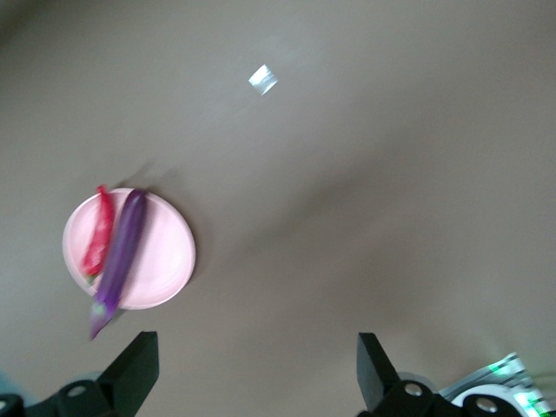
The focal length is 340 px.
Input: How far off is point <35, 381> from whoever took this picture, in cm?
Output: 61.3
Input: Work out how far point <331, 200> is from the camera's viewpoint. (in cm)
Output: 52.8
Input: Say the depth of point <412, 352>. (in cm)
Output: 60.7
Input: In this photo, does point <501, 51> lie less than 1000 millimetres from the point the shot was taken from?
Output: yep
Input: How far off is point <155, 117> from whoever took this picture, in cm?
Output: 49.1
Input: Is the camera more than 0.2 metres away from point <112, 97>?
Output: yep
